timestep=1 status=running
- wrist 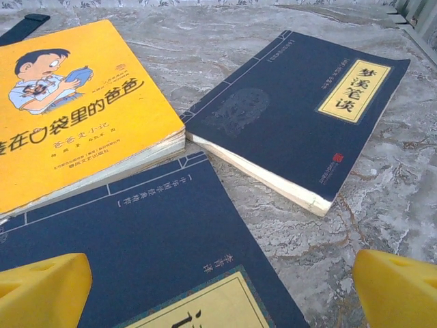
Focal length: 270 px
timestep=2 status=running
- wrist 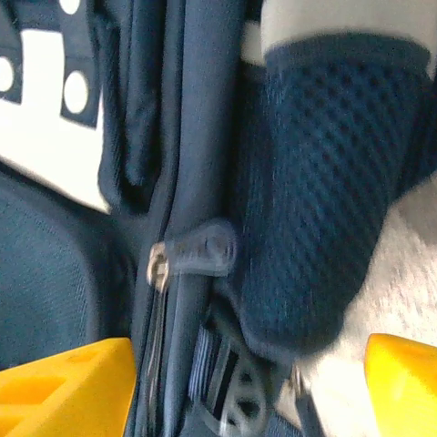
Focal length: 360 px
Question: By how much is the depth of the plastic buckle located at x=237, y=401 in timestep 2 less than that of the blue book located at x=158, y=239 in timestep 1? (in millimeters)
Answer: 49

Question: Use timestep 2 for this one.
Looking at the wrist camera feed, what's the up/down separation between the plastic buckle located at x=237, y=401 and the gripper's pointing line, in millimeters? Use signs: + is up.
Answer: -15

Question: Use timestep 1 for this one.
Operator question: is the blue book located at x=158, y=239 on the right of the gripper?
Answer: Nope

